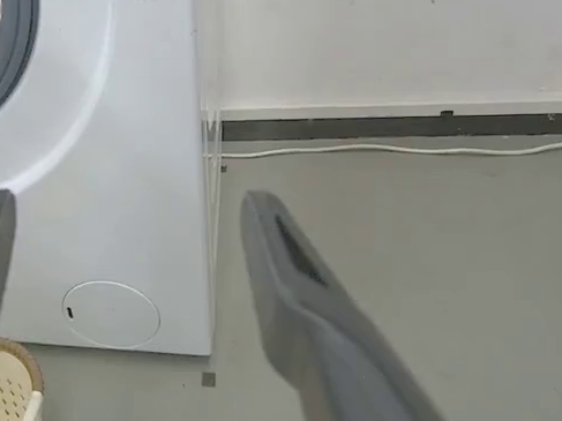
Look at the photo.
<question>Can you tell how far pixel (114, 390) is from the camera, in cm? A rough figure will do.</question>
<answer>About 65 cm.</answer>
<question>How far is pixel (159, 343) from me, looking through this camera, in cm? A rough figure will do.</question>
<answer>Roughly 65 cm from the viewpoint.</answer>
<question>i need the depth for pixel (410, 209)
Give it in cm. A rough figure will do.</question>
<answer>Roughly 96 cm.</answer>
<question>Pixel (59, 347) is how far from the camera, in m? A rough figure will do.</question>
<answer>It's about 0.69 m away.</answer>
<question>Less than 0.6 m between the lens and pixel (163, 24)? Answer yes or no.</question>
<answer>yes</answer>
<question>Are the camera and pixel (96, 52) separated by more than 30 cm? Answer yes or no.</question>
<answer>yes</answer>
